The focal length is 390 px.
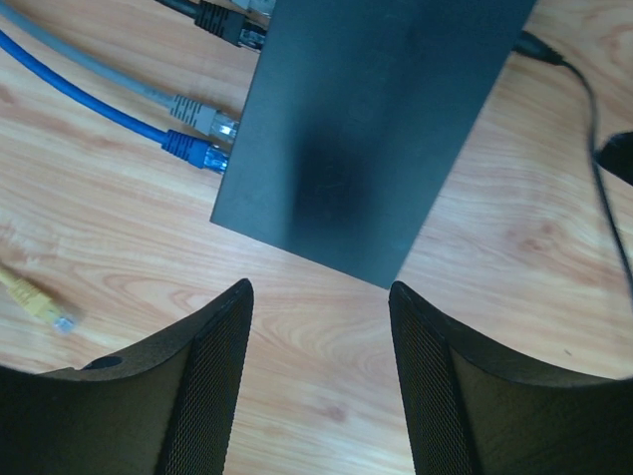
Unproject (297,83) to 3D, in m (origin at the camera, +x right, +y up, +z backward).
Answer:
(-0.008, 0.067, -0.170)

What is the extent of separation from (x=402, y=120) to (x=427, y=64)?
2.5 cm

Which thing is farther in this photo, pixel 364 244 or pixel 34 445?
pixel 364 244

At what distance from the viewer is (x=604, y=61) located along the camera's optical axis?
0.180 m

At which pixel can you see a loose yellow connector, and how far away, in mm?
(38, 305), 237 mm

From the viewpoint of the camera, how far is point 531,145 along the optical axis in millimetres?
195

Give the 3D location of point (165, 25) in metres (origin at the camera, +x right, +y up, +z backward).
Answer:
(-0.073, 0.103, -0.189)

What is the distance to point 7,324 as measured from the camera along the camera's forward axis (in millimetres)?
258

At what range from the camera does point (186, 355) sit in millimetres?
81

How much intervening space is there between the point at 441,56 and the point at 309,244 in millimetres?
103

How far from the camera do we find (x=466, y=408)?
7.1 cm

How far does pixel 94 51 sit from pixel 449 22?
0.170 metres

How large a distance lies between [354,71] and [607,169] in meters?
0.104

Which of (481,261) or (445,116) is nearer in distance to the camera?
(445,116)

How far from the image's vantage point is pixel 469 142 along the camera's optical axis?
0.646 ft

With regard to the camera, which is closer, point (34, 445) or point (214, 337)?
point (34, 445)

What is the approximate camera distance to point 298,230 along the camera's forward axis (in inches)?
7.61

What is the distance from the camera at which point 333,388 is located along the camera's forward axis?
25.6 centimetres

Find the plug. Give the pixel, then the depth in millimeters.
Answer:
(531, 45), 166 millimeters
